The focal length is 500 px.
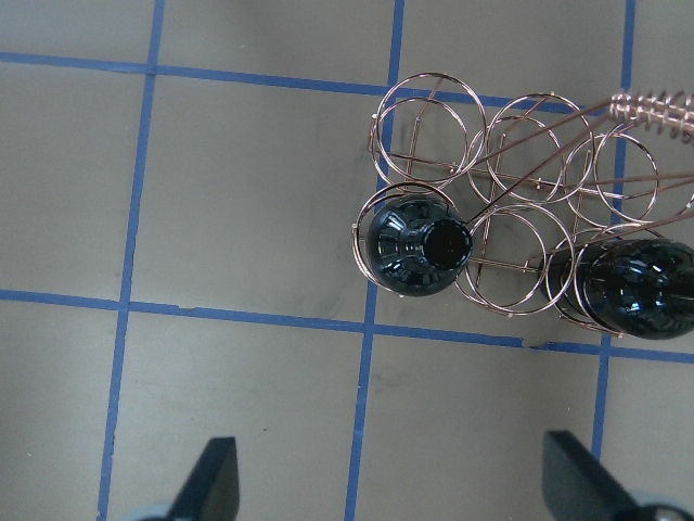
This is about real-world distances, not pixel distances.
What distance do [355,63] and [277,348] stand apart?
0.30 metres

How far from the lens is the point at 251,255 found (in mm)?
500

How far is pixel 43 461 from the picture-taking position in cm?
49.5

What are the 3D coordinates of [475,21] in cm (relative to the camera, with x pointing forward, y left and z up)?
(50.6, -12.3, 23.9)

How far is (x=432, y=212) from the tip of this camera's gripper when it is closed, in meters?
0.20

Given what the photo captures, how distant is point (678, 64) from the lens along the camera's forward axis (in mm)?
506

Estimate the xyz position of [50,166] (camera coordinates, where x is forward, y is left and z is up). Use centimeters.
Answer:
(50.1, 30.4, 9.1)

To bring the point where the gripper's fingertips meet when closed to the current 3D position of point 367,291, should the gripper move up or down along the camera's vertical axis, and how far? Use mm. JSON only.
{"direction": "up", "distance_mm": 26}

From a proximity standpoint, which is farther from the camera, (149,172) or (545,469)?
(149,172)

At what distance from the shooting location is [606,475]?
11.8 cm

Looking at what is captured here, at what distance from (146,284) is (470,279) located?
32.0 cm

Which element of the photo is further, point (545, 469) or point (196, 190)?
point (196, 190)

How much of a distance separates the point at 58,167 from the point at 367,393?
383 millimetres

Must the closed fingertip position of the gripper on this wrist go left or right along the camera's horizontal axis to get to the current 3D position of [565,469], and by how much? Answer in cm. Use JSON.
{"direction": "right", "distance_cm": 4.4}

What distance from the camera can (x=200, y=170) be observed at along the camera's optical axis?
0.50m

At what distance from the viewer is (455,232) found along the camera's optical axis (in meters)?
0.24

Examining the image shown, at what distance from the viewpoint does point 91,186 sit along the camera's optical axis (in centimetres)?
50.1

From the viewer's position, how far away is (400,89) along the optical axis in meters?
0.51

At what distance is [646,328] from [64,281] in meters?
0.51

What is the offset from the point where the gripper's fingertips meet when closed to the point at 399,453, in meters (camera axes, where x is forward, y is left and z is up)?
(0.337, -0.035, -0.134)

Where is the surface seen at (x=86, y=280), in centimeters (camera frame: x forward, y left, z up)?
(49.9, 26.7, -2.3)

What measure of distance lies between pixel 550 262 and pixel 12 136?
53.9 centimetres

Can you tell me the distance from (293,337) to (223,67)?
0.28 metres

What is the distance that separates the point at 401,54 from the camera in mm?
505

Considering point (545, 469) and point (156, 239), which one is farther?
point (156, 239)
